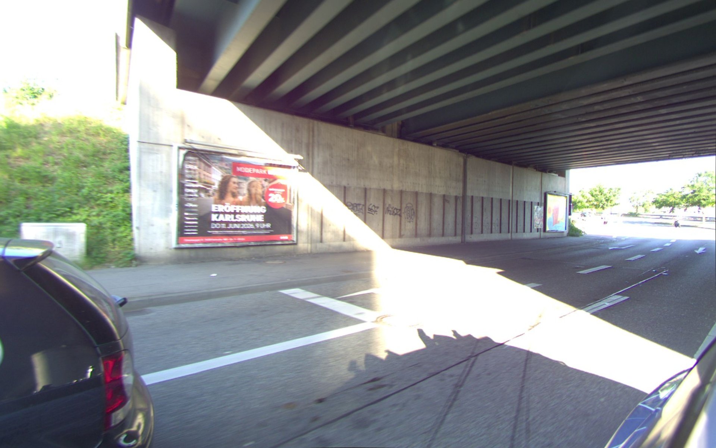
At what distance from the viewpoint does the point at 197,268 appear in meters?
9.04

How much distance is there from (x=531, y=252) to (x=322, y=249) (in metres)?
9.33

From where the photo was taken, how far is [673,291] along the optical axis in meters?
8.01

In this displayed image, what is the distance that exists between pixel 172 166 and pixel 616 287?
1134 centimetres

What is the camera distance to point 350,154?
14.1m

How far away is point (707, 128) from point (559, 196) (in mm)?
11894

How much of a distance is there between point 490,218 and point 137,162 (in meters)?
17.7

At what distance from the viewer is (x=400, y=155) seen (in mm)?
15968

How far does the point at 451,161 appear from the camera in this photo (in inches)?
726

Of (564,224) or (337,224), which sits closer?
(337,224)

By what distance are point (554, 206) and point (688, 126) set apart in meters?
11.7

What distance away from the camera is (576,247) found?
764 inches

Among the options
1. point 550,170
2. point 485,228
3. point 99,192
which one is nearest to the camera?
point 99,192

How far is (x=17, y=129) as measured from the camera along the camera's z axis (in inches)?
516

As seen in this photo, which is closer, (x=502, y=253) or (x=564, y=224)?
(x=502, y=253)

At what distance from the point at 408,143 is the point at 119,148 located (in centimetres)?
1133

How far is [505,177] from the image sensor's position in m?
22.1

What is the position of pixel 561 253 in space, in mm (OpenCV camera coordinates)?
(9177, 1427, 16315)

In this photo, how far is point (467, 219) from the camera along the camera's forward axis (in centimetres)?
1932

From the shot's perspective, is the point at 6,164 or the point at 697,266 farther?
the point at 697,266

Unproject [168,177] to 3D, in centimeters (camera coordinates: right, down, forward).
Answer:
(-495, -108, 994)

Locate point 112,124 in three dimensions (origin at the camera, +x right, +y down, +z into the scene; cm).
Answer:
(-993, -375, 1524)

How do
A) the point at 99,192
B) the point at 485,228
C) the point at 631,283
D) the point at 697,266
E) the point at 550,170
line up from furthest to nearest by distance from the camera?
the point at 550,170
the point at 485,228
the point at 697,266
the point at 99,192
the point at 631,283
